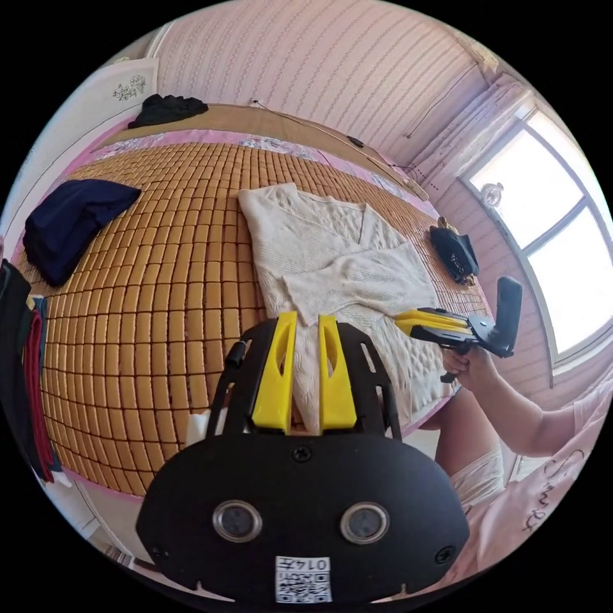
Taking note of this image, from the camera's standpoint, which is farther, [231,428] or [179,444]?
[179,444]

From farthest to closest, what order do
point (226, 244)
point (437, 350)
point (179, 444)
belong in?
1. point (437, 350)
2. point (226, 244)
3. point (179, 444)

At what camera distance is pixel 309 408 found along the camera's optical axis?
0.221 m

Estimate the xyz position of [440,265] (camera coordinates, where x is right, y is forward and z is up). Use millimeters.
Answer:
(554, 631, 200)

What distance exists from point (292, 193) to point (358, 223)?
0.199m

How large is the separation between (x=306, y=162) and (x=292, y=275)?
552 mm

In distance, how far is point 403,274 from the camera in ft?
1.445

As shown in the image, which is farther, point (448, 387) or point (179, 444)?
point (448, 387)

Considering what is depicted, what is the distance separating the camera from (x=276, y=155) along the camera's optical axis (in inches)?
19.20

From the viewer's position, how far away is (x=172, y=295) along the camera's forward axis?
0.210 meters

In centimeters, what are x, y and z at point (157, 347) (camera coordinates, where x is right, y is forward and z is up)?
(-19.5, 18.0, -4.3)

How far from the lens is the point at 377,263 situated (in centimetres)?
41.4

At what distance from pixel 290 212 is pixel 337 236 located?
11.9cm

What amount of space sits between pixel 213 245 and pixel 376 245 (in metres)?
0.395

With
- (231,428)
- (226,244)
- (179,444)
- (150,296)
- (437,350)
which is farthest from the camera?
(437,350)

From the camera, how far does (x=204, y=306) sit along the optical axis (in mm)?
225

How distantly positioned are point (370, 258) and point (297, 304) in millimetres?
246

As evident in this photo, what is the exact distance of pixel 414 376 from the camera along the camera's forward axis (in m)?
0.320

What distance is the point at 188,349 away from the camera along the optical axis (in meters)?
0.197

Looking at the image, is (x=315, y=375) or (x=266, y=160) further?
(x=266, y=160)

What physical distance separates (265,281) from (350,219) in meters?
0.330

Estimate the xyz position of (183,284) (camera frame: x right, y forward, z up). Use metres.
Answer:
(-0.182, 0.222, 0.041)

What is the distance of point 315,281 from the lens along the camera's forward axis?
0.308 meters
